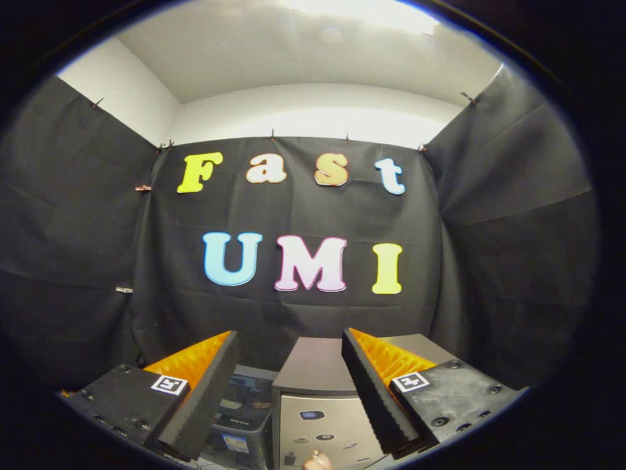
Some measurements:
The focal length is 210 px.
How far into the scene is the surface at <278, 85>, counting from the camera?

Approx. 1678 mm

Could you estimate how far the surface at <234, 322> is from the camera?

Approx. 908 mm

Checking: how far is the surface at <349, 286> from the surface at <234, 322>?

Approx. 602 mm

What's the depth to the surface at <295, 162>?

Approx. 1212 mm

